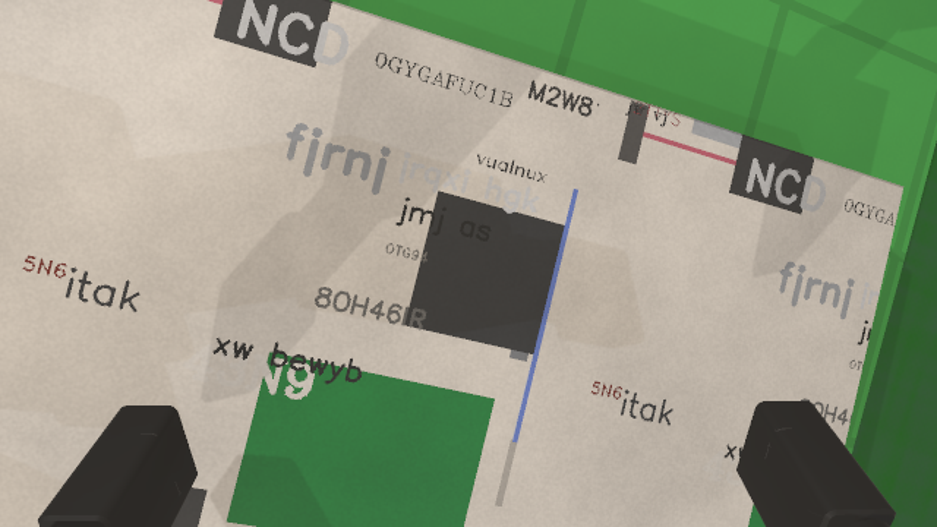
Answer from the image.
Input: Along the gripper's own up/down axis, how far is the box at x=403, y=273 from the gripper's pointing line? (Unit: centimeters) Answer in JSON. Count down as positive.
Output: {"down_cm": -1.6}
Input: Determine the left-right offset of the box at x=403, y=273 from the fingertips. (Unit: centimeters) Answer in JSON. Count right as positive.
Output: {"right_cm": -1.4}
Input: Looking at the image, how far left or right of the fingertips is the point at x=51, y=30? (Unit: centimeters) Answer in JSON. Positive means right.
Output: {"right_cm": -7.9}
